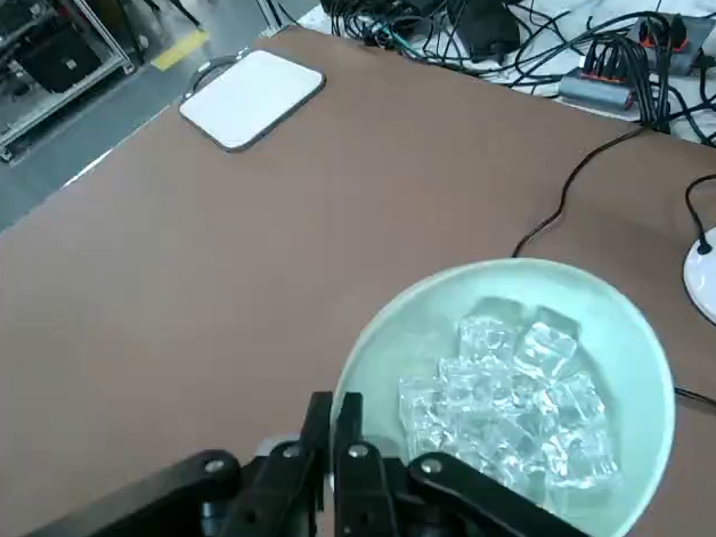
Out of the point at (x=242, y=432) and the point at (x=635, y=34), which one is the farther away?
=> The point at (x=635, y=34).
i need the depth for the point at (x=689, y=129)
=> 0.525 metres.
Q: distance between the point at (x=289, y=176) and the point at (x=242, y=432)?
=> 0.411 metres.
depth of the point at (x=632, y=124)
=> 0.551 metres.
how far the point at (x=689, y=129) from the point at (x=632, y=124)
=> 0.060 metres.
